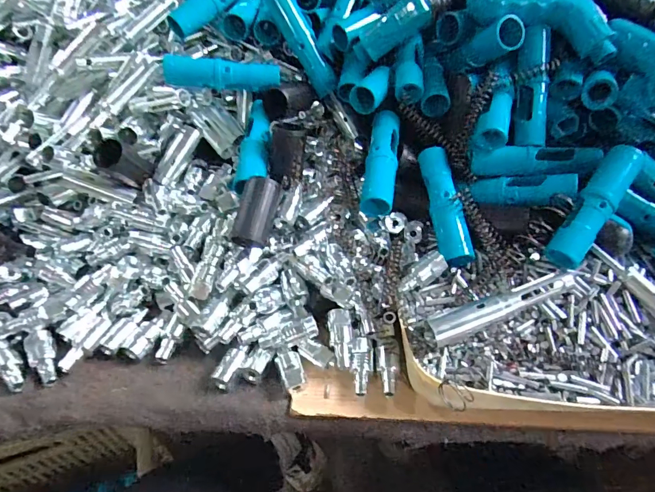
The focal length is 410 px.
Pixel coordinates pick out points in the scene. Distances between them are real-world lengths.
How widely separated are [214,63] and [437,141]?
0.858 ft

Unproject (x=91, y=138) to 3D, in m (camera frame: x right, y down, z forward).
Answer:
(-0.261, -0.120, 0.474)

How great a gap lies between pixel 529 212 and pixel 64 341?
45.4cm

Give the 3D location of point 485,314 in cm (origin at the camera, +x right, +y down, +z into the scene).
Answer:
(12.9, 5.6, 32.7)

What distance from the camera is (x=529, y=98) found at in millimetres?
419

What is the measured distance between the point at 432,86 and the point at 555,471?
597 millimetres

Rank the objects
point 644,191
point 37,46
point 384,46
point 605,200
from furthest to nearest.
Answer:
point 37,46 > point 384,46 > point 644,191 > point 605,200

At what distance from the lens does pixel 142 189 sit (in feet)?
1.517

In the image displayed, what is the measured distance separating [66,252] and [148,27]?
30.7 cm

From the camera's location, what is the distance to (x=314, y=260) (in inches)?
15.46

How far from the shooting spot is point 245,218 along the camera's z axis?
0.382 meters

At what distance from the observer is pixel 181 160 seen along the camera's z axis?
0.478m

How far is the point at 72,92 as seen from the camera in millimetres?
523

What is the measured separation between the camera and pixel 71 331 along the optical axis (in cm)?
40.5

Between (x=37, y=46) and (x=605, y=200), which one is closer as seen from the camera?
(x=605, y=200)

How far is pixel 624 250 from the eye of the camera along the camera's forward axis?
14.42 inches

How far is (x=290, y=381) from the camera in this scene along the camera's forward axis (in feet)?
1.161

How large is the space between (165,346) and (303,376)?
13.5 centimetres

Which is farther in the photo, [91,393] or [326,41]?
[326,41]

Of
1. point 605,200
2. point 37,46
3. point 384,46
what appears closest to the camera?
point 605,200

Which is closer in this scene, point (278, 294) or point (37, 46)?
point (278, 294)

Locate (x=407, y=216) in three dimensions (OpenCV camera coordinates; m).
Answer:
(0.086, -0.032, 0.437)

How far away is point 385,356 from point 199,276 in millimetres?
189
